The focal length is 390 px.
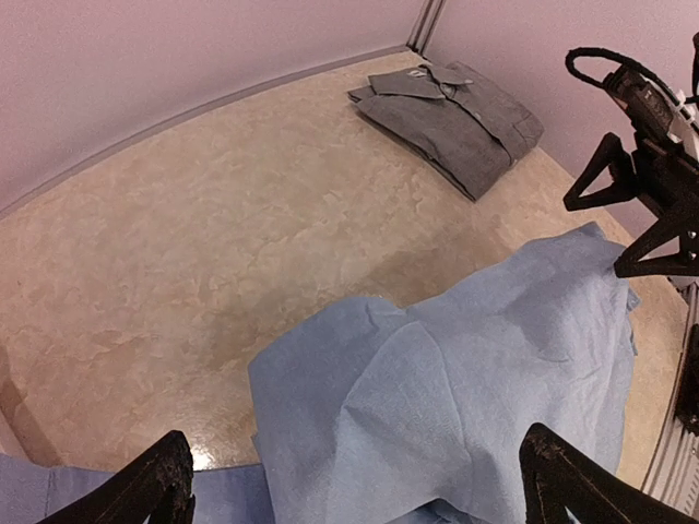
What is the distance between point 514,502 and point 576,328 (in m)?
0.113

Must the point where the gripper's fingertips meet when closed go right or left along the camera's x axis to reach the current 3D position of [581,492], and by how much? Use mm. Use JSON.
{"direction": "right", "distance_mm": 48}

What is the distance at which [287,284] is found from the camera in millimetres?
346

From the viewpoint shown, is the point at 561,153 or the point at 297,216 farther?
the point at 561,153

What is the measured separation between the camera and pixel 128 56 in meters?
0.329

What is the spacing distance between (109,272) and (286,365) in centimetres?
21.2

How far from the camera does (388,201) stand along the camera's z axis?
42.8cm

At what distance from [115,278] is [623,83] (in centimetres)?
42.6

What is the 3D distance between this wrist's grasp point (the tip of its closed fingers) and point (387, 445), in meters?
0.091

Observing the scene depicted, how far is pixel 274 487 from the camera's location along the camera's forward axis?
184 mm

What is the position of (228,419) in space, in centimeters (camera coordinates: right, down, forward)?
(-9.4, 12.1, 27.2)

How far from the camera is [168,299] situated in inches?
12.21

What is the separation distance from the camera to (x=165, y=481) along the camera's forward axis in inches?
3.05

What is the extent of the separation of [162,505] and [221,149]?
15.79 inches

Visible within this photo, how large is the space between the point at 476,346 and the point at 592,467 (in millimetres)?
131

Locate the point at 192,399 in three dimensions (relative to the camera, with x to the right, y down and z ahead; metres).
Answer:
(-0.124, 0.107, 0.273)

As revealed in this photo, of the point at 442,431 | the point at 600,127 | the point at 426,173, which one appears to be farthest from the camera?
the point at 600,127

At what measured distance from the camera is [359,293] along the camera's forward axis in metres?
0.358

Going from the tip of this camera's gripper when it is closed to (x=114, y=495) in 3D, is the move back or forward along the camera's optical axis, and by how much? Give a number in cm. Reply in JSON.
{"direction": "back", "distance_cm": 3.5}

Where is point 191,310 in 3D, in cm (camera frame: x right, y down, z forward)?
(-13.6, 4.1, 31.1)

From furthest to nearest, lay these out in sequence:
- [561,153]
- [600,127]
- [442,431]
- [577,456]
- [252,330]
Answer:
[561,153] > [600,127] > [252,330] > [442,431] > [577,456]

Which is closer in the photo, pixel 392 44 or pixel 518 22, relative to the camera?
pixel 518 22

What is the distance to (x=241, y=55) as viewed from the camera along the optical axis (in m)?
0.451

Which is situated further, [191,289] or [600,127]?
[600,127]

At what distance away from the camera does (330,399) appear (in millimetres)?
186

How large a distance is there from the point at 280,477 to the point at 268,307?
0.168 meters

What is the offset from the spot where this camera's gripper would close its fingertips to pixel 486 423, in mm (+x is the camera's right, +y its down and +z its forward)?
(64, 26, 72)
